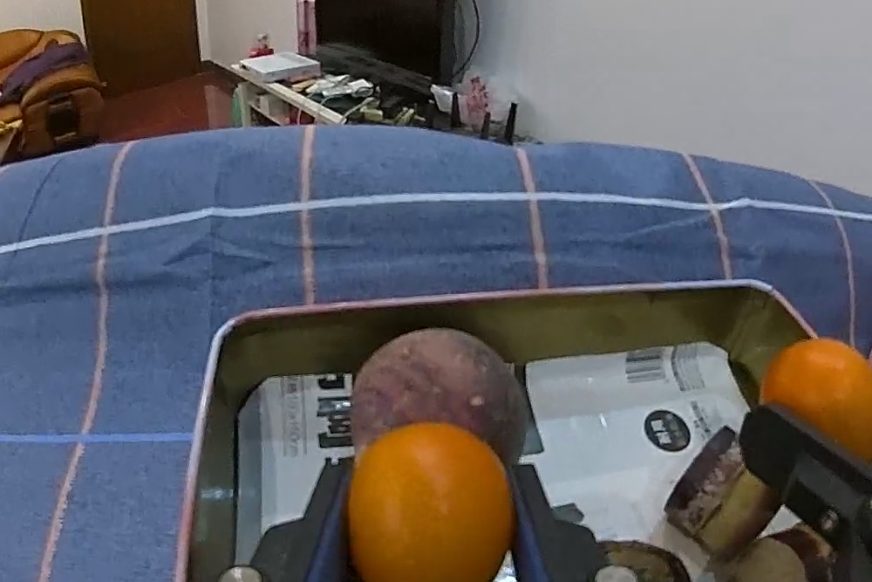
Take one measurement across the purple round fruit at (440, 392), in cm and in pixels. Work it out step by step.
Actual size ≈ 4.5 cm
Endpoints: (354, 385), (524, 400)
Apparent size = √((524 - 354)² + (400 - 385)²) = 171 px
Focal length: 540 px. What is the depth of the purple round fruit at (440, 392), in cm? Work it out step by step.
Depth = focal length × actual size / apparent size = 540 × 4.5 / 171 = 14.2 cm
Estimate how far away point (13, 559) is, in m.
0.128
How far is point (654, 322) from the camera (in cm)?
18.8
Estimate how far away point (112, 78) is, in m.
3.178
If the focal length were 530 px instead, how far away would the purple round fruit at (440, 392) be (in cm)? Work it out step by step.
Depth = focal length × actual size / apparent size = 530 × 4.5 / 171 = 13.9 cm
